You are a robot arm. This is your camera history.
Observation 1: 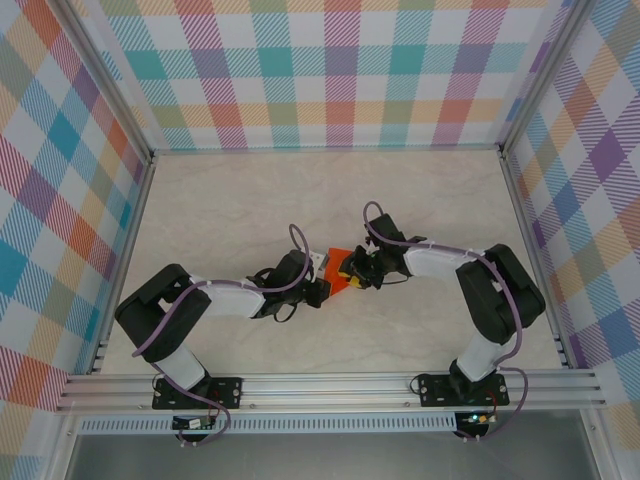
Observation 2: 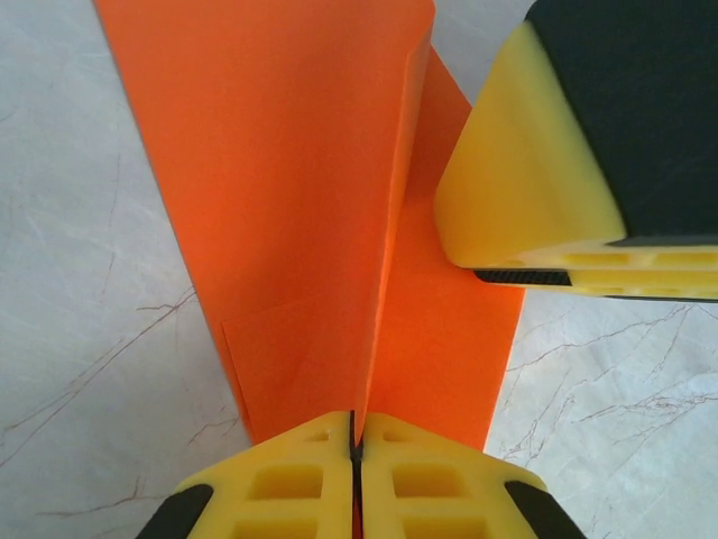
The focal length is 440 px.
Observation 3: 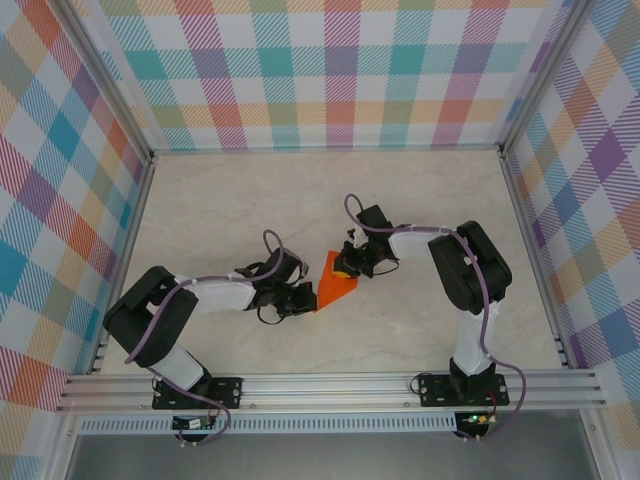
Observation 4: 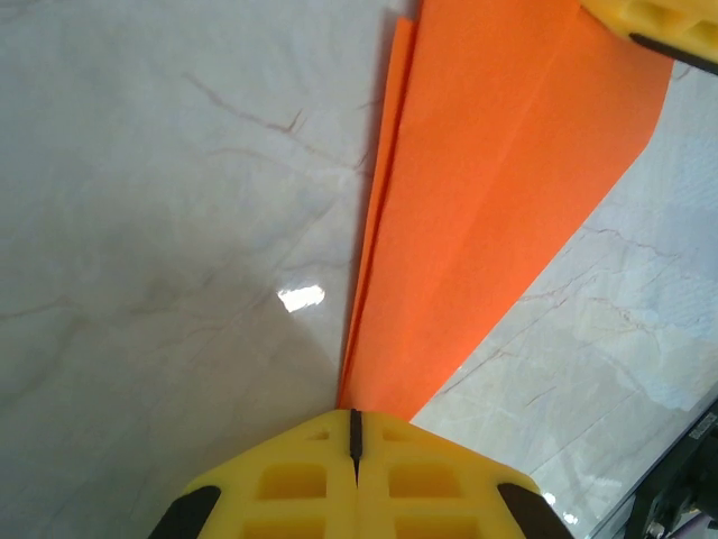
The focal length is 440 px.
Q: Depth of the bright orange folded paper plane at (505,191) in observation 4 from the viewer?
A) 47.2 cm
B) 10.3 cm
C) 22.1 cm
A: B) 10.3 cm
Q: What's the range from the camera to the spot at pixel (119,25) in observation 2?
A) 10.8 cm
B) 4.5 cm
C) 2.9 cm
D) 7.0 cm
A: A) 10.8 cm
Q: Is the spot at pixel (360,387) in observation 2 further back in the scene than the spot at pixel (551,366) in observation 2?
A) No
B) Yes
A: A) No
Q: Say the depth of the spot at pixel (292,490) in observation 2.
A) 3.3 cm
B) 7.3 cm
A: B) 7.3 cm
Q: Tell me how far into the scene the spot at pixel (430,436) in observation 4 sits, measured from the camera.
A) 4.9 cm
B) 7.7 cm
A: B) 7.7 cm
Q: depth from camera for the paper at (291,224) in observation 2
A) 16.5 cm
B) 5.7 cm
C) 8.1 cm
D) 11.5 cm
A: D) 11.5 cm
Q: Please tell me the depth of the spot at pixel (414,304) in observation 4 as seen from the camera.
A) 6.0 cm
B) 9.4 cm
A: B) 9.4 cm
